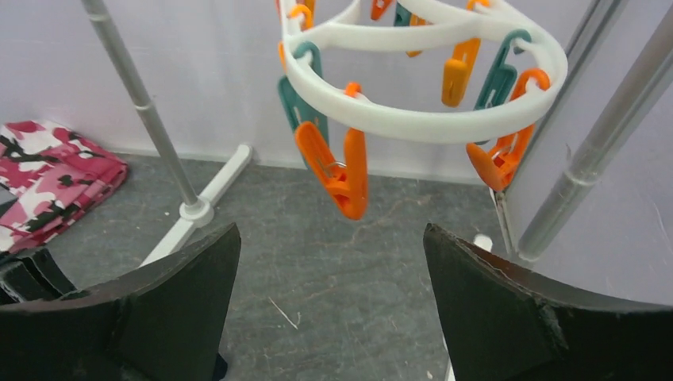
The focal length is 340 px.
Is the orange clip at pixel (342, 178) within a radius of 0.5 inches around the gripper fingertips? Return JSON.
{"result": false}
